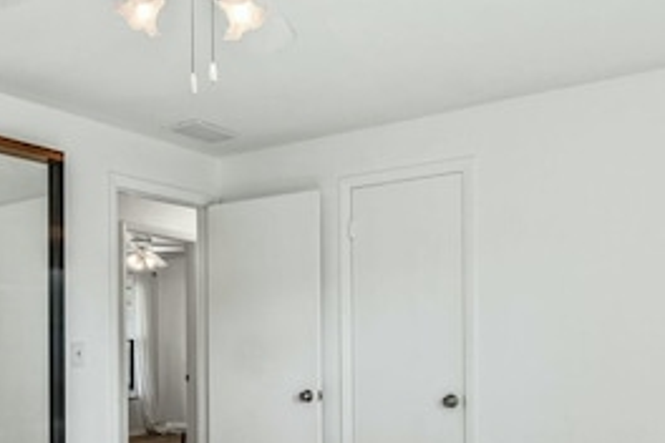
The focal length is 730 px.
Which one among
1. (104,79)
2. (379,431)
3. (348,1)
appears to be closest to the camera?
(348,1)

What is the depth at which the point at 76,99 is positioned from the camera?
343cm

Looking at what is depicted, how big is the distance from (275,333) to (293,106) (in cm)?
130

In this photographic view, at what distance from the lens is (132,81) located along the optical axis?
10.6ft

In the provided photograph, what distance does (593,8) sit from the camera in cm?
280

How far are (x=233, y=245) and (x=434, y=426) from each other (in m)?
1.59

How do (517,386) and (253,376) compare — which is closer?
(517,386)

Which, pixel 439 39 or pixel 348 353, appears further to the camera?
pixel 348 353

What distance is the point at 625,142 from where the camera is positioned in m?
3.49

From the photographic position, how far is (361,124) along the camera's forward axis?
408cm

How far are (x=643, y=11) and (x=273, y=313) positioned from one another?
7.60ft

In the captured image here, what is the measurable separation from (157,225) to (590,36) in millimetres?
3860

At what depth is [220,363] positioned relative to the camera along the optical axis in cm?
439

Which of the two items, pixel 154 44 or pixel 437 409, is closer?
pixel 154 44

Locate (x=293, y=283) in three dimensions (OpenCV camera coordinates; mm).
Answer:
(-238, 362, 4170)

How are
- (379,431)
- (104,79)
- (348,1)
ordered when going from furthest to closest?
(379,431) > (104,79) > (348,1)

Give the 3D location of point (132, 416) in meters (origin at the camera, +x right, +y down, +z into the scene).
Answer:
(-2.52, 2.44, 8.68)

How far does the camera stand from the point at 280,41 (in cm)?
206

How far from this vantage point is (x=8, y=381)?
317cm

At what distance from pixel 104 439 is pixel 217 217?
5.05ft

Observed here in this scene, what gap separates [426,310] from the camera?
12.7 ft

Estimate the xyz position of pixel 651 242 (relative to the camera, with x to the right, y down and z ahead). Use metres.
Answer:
(1.33, 0.12, 3.39)

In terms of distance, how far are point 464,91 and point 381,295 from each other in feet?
3.62
